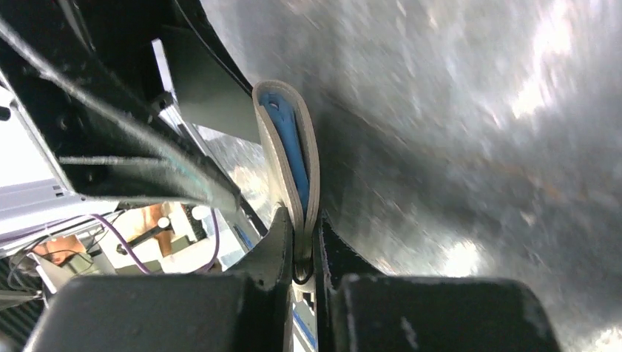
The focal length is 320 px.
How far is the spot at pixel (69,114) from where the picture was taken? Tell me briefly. Measured from the camera, the spot at pixel (69,114) is 136mm away.
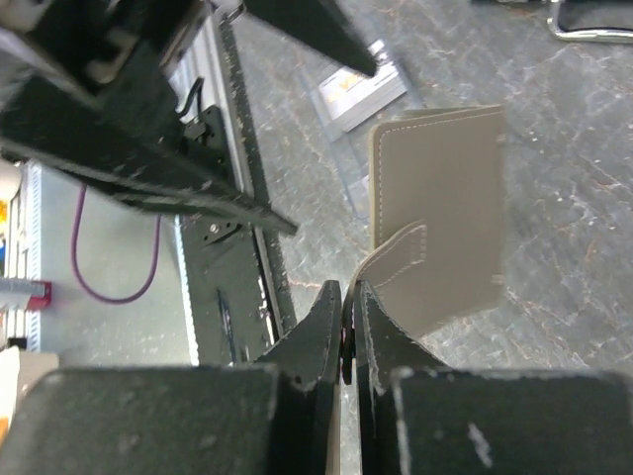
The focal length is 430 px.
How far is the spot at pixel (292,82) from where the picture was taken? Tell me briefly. Measured from the camera, the spot at pixel (292,82) is 553mm away.
